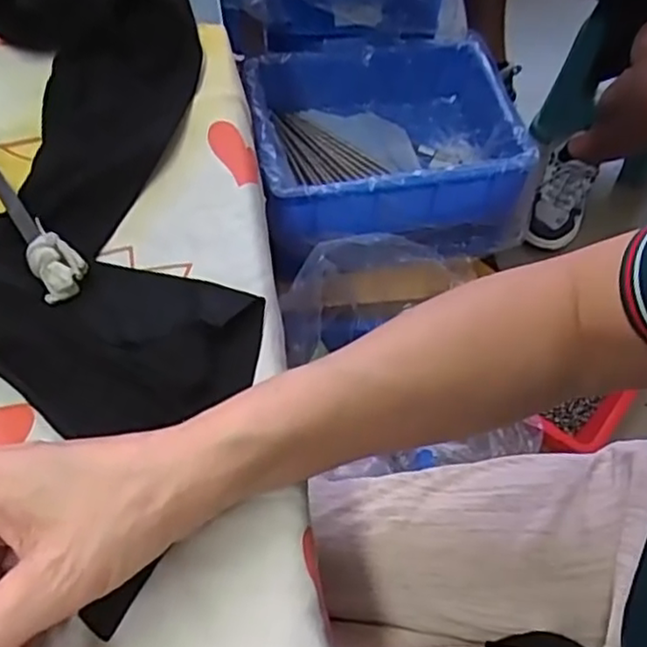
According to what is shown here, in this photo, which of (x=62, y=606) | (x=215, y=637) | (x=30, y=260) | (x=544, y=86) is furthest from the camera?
(x=544, y=86)

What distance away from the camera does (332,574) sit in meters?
0.481

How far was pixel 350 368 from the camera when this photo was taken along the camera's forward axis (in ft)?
0.903

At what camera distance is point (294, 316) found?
1022 mm

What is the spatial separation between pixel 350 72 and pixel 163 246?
88.7 cm

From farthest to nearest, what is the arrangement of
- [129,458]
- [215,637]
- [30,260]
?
[30,260] → [215,637] → [129,458]

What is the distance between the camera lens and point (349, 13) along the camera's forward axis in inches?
43.46

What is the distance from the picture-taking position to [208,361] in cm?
30.7

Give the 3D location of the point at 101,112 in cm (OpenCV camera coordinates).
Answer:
(-12.3, -11.8, 38.7)

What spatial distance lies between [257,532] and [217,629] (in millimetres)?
39

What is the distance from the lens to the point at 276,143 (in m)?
1.048

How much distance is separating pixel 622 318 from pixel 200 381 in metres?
0.189

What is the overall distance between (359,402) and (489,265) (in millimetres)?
976

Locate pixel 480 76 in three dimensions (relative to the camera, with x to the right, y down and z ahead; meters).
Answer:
(0.264, -0.414, 1.136)

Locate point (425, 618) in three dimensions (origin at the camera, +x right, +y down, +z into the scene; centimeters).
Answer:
(7.3, 21.1, 47.5)

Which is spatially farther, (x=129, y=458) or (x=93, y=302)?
(x=93, y=302)

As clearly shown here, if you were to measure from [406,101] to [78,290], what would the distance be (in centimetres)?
97.5

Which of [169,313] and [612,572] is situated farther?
[612,572]

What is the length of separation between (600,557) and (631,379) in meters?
0.178

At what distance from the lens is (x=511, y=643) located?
46.6cm

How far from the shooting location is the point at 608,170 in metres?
1.264

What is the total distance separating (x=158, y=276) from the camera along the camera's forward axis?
1.126 ft

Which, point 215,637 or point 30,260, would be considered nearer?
point 215,637
